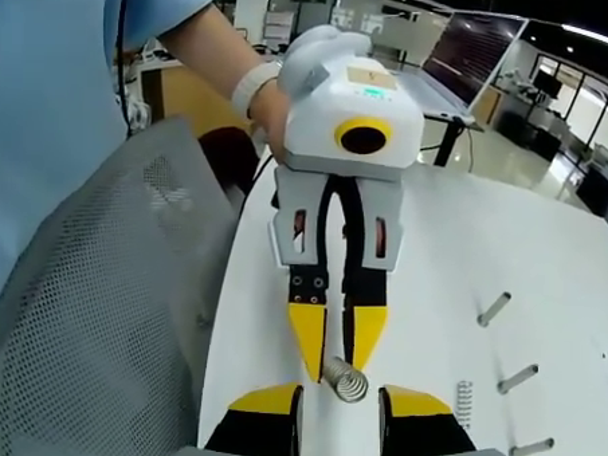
Input: How far from the camera would you say the point at (518, 122) is? Tell me briefly.
Output: It's about 344.4 cm away.
Input: how far is the point at (494, 175) from the point at (451, 317) in real life
Tell me briefly.
Output: roughly 285.5 cm
Input: Can you tell how far the point at (494, 175) is from the camera? Tell me briefly.
Output: Somewhere near 242.7 cm.
Input: What is the distance between the camera and the point at (522, 425)? Tell me briefly.
Output: Its depth is about 18.0 cm.
Input: Depth to the point at (451, 317), please. Tell me briefly.
Output: Maybe 28.9 cm.
Input: What is the distance between the point at (462, 354) and the point at (466, 195), measured point to point? Tell me briefly.
Output: Estimated: 36.1 cm.
Input: Where along the depth axis is the point at (462, 354), counting from the camera? Tell me briefly.
Output: It's roughly 25.2 cm from the lens.
Input: Give the depth of the point at (466, 195) relative to the camera. Tell me briefly.
Output: 50.4 cm, roughly.
